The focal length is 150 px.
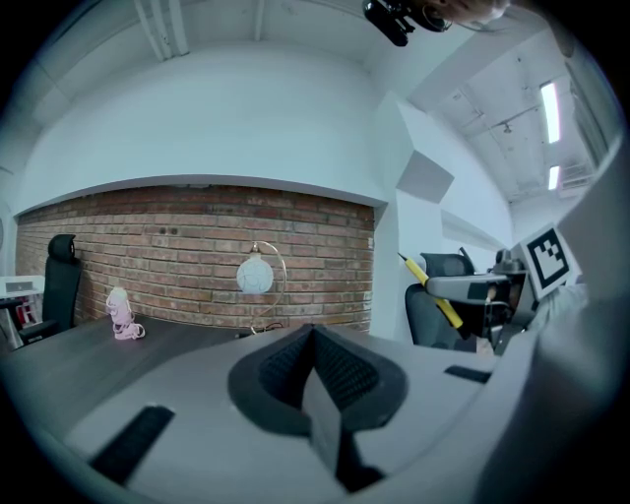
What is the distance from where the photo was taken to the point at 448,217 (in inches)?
36.72

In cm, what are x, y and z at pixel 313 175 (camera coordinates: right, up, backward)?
(-0.2, 33.3, -61.0)

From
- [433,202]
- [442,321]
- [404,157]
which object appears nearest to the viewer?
[442,321]

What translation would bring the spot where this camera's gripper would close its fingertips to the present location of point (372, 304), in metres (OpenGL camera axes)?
(0.335, -0.259, -0.699)

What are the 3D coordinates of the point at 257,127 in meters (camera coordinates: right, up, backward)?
(-0.263, 0.579, -0.549)

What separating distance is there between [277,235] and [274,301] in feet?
1.032

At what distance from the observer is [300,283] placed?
0.710 m

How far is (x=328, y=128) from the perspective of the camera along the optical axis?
650 mm

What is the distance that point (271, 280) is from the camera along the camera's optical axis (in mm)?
521

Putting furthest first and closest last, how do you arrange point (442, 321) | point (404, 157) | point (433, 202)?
1. point (433, 202)
2. point (404, 157)
3. point (442, 321)

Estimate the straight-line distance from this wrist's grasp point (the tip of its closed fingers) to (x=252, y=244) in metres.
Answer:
0.628

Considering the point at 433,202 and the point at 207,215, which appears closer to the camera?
the point at 207,215

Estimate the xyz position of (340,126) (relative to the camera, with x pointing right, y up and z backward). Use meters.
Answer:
(0.145, 0.691, -0.672)

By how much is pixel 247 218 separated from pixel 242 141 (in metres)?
0.353

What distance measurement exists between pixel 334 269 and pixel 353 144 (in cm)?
68.6

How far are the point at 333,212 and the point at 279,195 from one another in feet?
0.969

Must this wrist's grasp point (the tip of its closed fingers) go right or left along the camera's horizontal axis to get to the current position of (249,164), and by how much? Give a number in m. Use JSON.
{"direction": "left", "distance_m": 0.274}

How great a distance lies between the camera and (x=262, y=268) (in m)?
0.496

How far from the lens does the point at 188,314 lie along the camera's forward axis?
549 mm

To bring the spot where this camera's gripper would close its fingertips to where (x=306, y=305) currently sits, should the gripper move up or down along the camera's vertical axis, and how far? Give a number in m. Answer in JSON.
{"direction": "down", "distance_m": 0.216}

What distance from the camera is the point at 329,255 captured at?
0.759 m

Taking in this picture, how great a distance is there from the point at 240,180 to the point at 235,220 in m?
0.187

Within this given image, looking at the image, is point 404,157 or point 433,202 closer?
point 404,157

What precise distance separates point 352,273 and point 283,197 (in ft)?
1.776

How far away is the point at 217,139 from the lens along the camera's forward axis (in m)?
0.498

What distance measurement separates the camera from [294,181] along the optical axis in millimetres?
586
